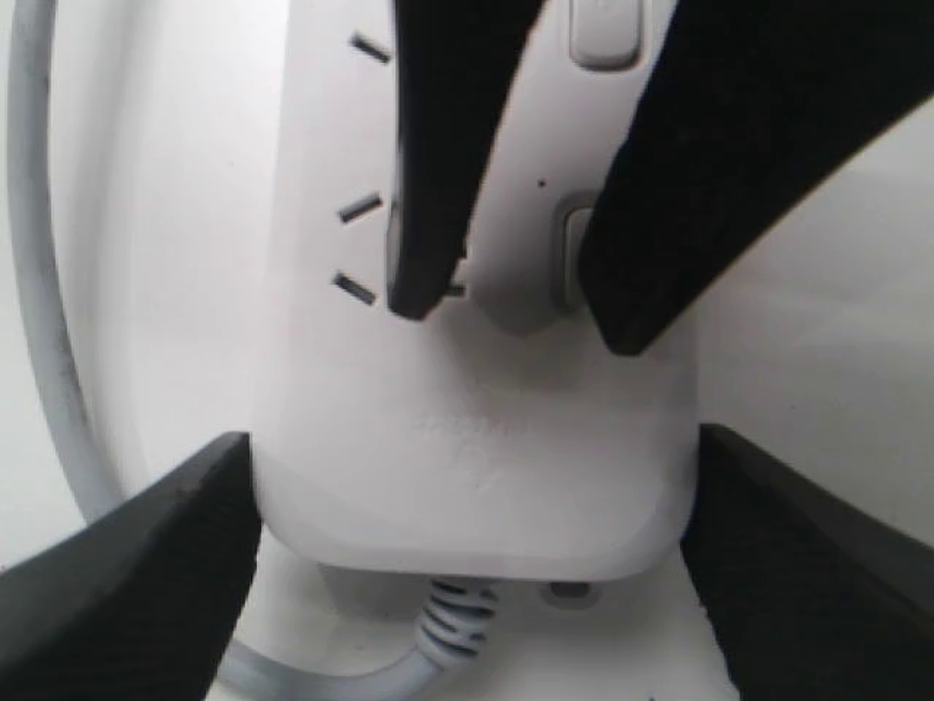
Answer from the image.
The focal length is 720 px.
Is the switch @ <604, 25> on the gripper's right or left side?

Right.

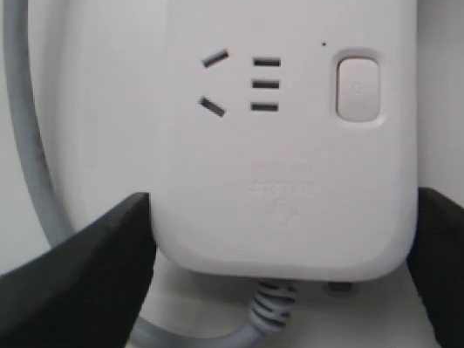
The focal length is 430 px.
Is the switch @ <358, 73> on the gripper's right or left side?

Right.

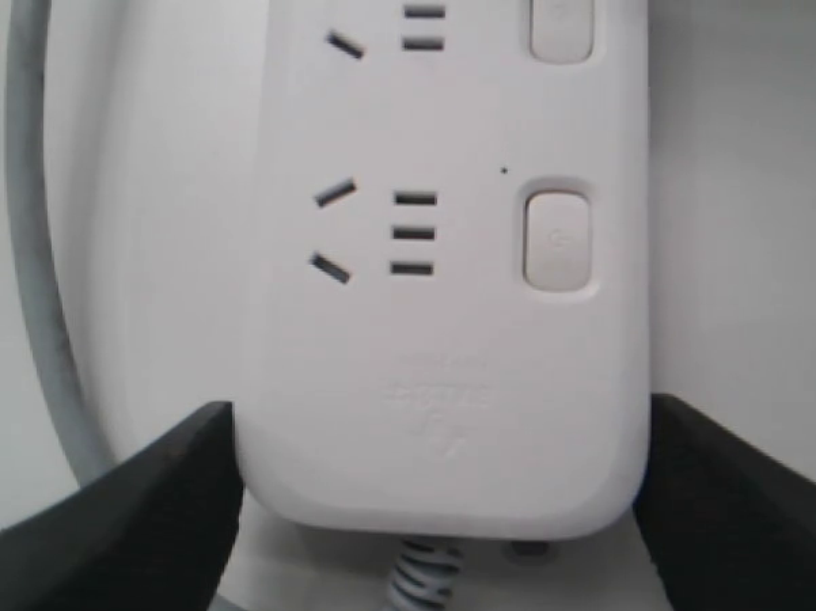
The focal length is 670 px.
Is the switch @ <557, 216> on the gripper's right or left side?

Right.

